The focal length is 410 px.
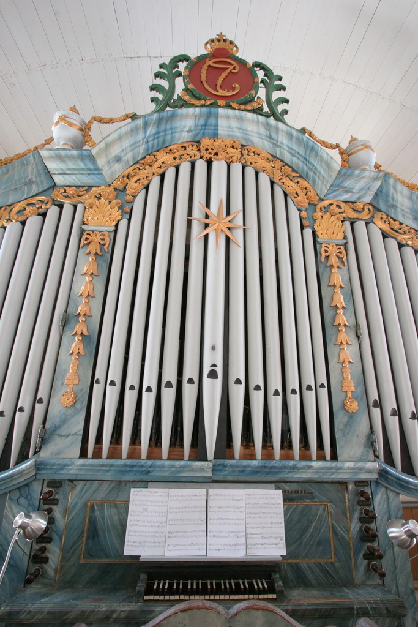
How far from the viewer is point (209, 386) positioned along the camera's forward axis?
358cm

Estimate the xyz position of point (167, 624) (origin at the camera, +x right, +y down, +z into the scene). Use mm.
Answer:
(-211, 1571, 2086)

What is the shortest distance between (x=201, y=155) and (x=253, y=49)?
294 cm

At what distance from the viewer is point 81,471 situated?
3.26 metres

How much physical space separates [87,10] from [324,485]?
6.88 meters

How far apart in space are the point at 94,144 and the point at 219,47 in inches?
85.2

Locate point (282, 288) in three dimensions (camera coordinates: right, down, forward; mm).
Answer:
(734, -248, 4121)

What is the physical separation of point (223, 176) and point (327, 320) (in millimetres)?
1992

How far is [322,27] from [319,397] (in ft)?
18.2

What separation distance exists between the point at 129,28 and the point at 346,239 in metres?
4.68

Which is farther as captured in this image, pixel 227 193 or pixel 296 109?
pixel 296 109

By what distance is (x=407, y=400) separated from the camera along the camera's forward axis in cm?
378

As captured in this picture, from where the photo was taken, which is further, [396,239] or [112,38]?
[112,38]

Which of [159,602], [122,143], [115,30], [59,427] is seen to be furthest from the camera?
[115,30]

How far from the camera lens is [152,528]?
3105mm

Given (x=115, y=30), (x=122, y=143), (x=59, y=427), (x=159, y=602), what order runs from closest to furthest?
(x=159, y=602) < (x=59, y=427) < (x=122, y=143) < (x=115, y=30)

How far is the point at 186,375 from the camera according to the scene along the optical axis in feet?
11.8

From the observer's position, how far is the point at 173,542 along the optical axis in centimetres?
305

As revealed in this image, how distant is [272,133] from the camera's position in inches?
191

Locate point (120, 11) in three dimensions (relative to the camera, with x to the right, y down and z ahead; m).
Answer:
(-1.28, -4.36, 5.97)

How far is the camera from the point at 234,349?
377 cm

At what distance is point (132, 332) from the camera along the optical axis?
12.3ft

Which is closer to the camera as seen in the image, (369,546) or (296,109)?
(369,546)
